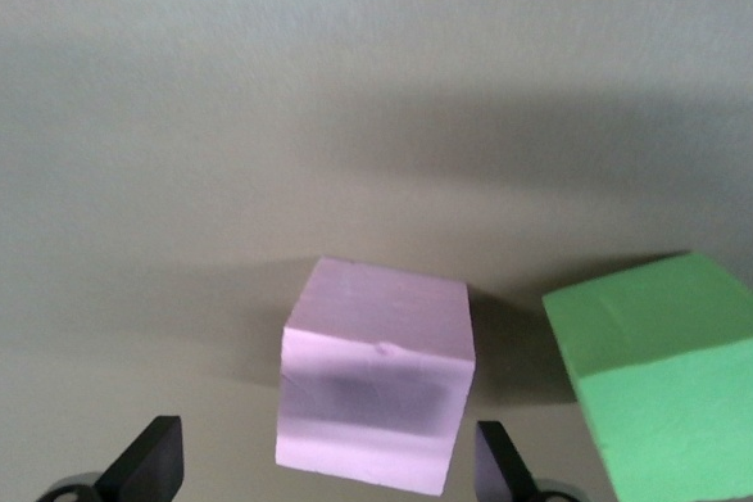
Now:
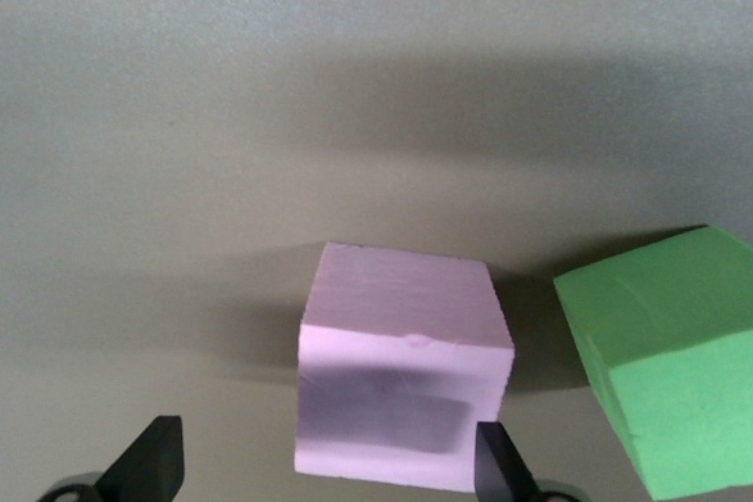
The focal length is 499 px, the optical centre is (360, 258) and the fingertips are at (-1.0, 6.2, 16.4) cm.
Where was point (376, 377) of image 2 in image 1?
[350, 380]
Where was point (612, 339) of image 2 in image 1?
[585, 353]
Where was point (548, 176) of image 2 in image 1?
[537, 200]
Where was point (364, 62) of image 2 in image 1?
[370, 89]
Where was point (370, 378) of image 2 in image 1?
[344, 380]
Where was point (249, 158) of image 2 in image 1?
[264, 172]
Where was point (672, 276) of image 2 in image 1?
[650, 297]
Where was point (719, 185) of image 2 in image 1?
[702, 214]
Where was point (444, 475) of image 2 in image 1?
[411, 476]
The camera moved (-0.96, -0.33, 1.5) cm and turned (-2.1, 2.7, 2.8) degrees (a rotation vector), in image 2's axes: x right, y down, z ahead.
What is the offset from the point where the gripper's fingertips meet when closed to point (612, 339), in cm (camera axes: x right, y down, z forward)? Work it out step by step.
Same point in image 1: (585, 353)
Lens distortion: small
With the camera's turn undone = (585, 353) rotated by (2.1, -2.7, -2.8) degrees = (560, 322)
Disparity in x = 560 − 612 = -52 px
Pixels from centre = 560 − 360 = 200 px
Depth = (focal length × move right − pixels from centre × move ahead) / disparity = (499 × (-0.96) − 200 × 1.5) / (-52) = (-479.04 − 300) / (-52) = -779.04 / (-52) = 15.0 cm
Right of the camera = (x − centre x) × depth / focal length = (612 − 360) × 15.0 / 499 = 7.6 cm
Down from the camera = (y − centre y) × depth / focal length = (339 − 258) × 15.0 / 499 = 2.4 cm
Offset = (right, down, depth) − fingertips = (7.6, 2.4, 15.0) − (-1.0, 6.2, 16.4) = (8.6, -3.8, -1.4) cm
Between the fingers? no
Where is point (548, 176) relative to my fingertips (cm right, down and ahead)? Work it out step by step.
Same point in image 1: (537, 200)
Lens distortion: small
With the camera's turn undone = (537, 200) rotated by (2.1, -2.7, -2.8) degrees = (508, 174)
Disparity in x = 508 − 548 = -40 px
Pixels from centre = 508 − 360 = 148 px
Depth = (focal length × move right − pixels from centre × move ahead) / disparity = (499 × (-0.96) − 148 × 1.5) / (-40) = (-479.04 − 222) / (-40) = -701.04 / (-40) = 17.5 cm
Right of the camera = (x − centre x) × depth / focal length = (548 − 360) × 17.5 / 499 = 6.6 cm
Down from the camera = (y − centre y) × depth / focal length = (176 − 258) × 17.5 / 499 = -2.9 cm
Offset = (right, down, depth) − fingertips = (6.6, -2.9, 17.5) − (-1.0, 6.2, 16.4) = (7.6, -9.1, 1.1) cm
Between the fingers? no
